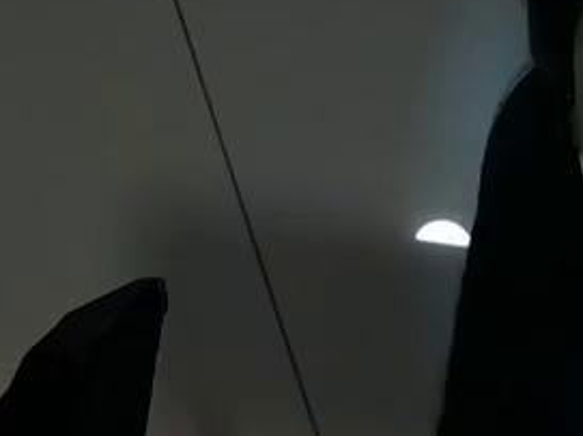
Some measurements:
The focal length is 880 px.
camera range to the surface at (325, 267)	0.69 m
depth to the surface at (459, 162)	0.64 m
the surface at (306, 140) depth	0.65 m
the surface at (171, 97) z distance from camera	0.66 m
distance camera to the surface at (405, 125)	0.63 m
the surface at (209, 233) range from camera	0.69 m
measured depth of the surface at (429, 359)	0.71 m
